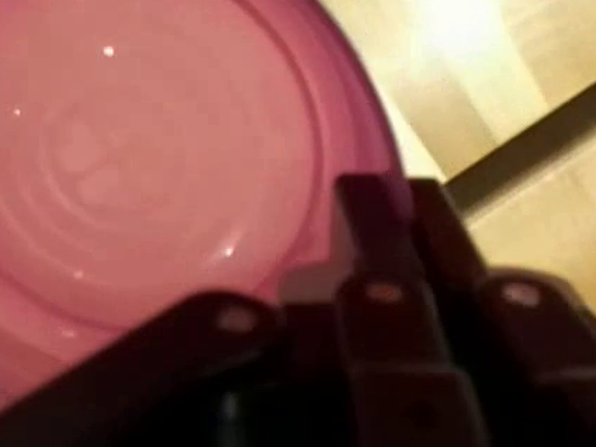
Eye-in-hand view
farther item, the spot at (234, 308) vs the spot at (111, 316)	the spot at (111, 316)
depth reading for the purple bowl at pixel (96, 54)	17.7 centimeters
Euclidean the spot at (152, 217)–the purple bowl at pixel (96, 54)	3.2 centimeters
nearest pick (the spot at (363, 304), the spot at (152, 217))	the spot at (363, 304)
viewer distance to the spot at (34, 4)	17.3 centimeters
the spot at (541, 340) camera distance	12.1 centimeters
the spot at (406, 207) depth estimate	15.7 centimeters
